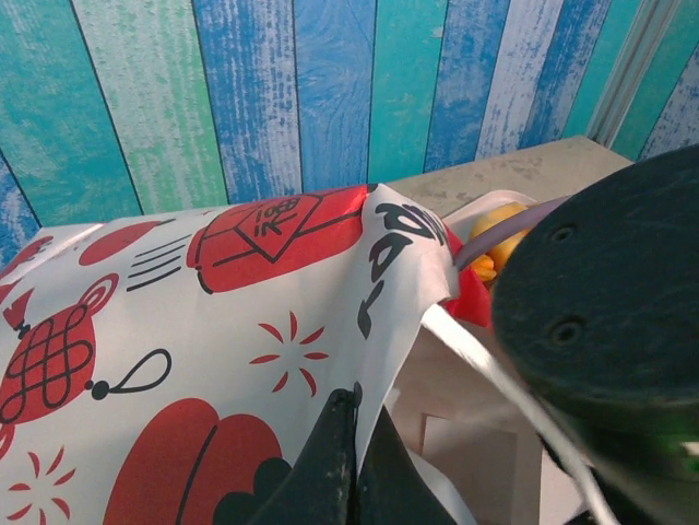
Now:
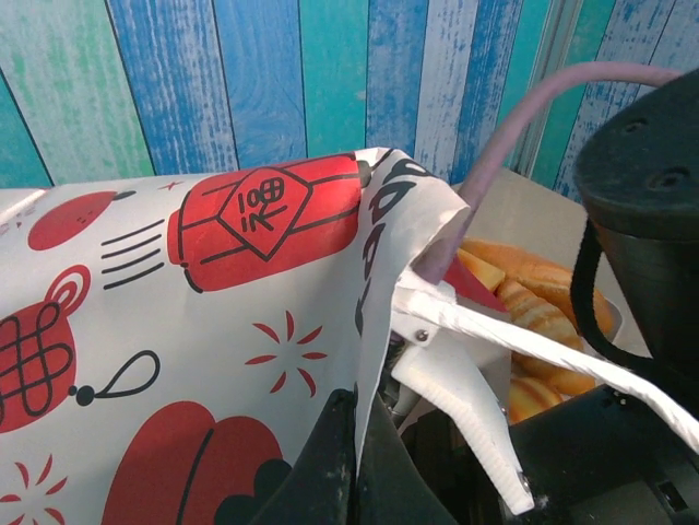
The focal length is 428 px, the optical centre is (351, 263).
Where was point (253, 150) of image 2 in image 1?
[315, 82]
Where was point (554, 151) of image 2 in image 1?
[643, 120]
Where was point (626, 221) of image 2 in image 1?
moved
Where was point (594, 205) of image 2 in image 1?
moved
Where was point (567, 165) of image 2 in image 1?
[656, 137]
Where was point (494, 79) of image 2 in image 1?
[587, 29]
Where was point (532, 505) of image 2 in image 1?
out of view
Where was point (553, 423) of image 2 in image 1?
moved
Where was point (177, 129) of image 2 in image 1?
[236, 49]
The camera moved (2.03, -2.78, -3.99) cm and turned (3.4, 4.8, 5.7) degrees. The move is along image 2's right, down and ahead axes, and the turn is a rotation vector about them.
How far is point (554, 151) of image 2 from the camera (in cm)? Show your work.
Match in image 1: (643, 120)
Lens distortion: small
Corrected for the turn = (643, 120) rotated by (-3.4, -4.8, -5.7) degrees = (575, 129)
Shift in y = 129 - 151 = -22 px
Pixels from centre = 129 - 263 = -134 px
Depth = (focal length * move down - pixels from centre * move ahead) / shift = (428 * (-2.78) - (-134) * (-3.99)) / (-22) = (-1189.84 - 534.66) / (-22) = -1724.5 / (-22) = 78.4 cm
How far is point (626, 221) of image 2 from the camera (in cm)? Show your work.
Match in image 1: it moved, so can't triangulate
Depth by eye ~ 8.5 cm
